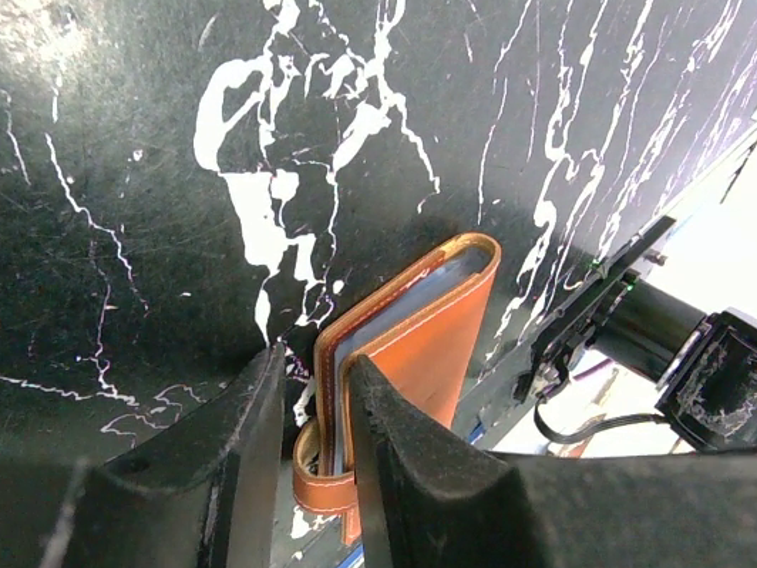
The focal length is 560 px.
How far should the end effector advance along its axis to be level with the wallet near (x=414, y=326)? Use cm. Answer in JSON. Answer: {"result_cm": 1.4}
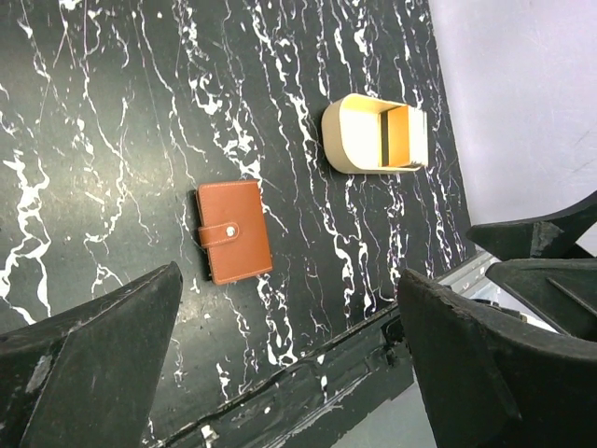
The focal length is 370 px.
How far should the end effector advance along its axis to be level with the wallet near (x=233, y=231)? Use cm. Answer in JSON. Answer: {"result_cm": 16.2}
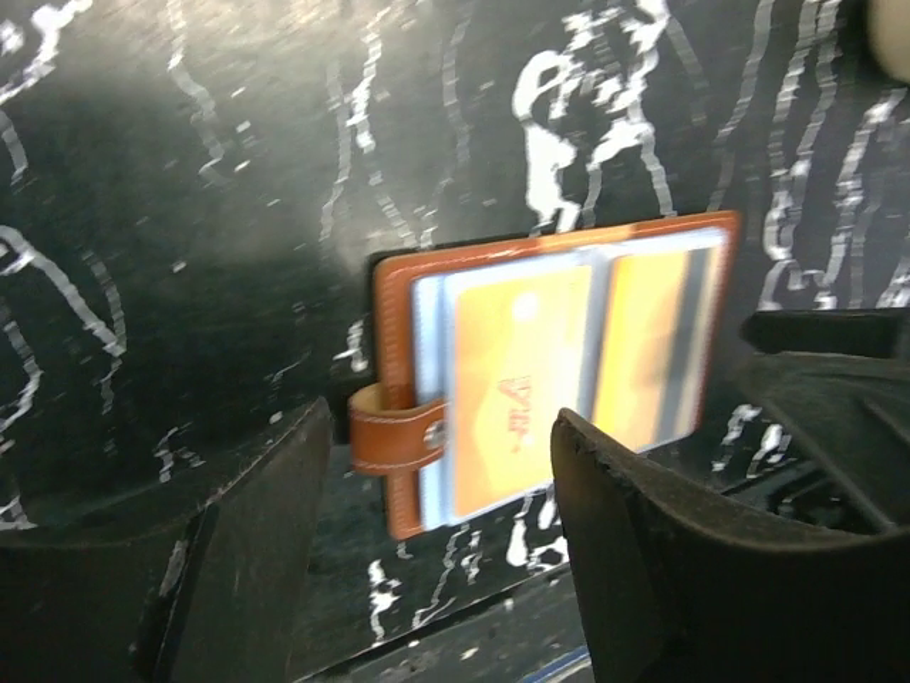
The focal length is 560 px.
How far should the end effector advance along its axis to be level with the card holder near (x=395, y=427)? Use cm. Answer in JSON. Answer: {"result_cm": 0.7}
